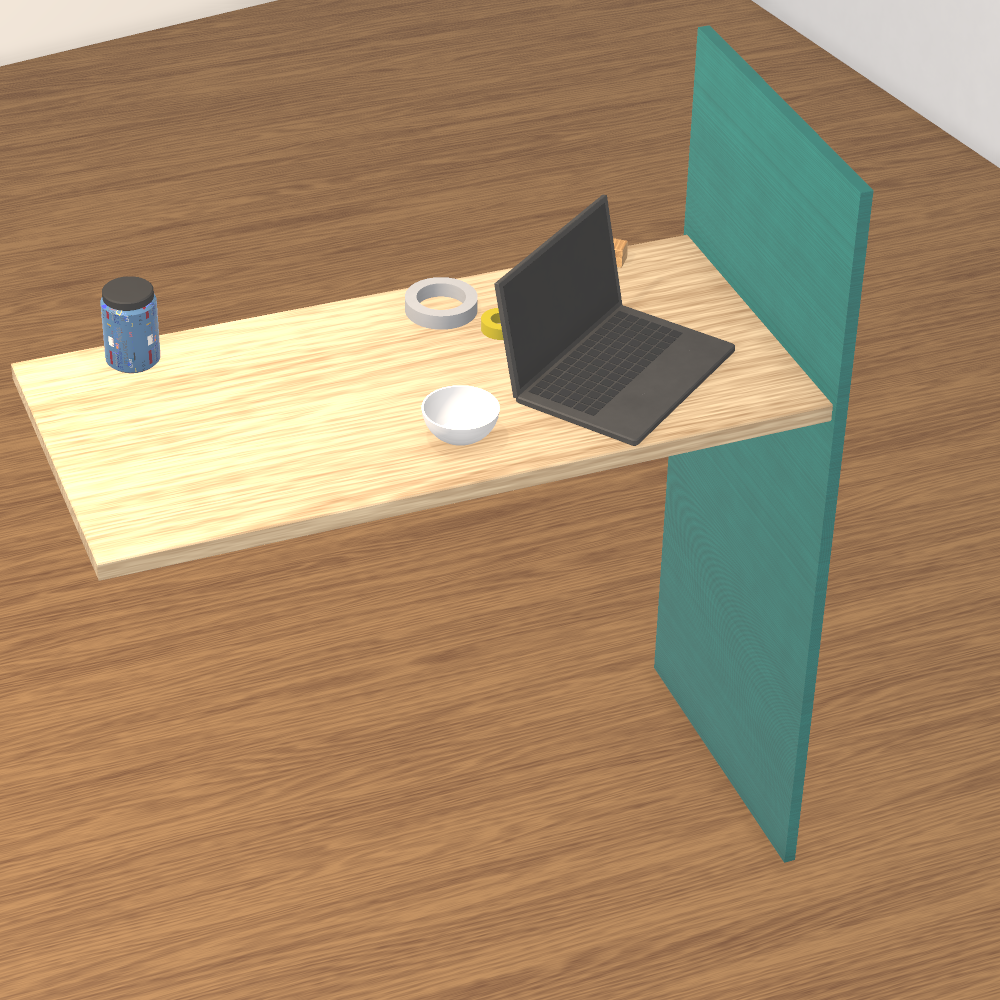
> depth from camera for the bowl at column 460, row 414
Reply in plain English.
Somewhere near 3.78 m.
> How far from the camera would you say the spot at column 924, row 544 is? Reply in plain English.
Approximately 5.08 m.
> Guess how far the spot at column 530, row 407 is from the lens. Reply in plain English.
3.81 m.
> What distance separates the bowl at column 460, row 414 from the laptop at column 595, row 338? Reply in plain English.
Somewhere around 0.29 m.
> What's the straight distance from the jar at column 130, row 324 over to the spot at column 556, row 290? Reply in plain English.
Around 0.62 m.
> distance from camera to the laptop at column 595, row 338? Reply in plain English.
I'd say 3.94 m.
